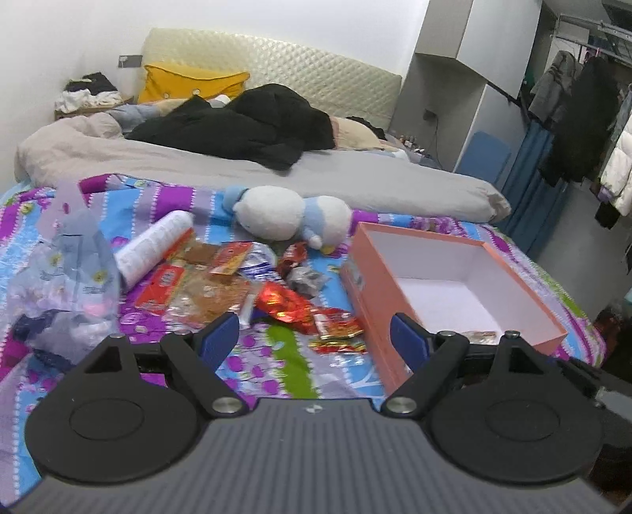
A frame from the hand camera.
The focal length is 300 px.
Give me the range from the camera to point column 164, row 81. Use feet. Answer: 4.5
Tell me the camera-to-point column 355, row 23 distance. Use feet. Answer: 5.3
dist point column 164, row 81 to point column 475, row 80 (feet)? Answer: 6.9
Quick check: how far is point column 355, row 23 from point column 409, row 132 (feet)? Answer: 3.2
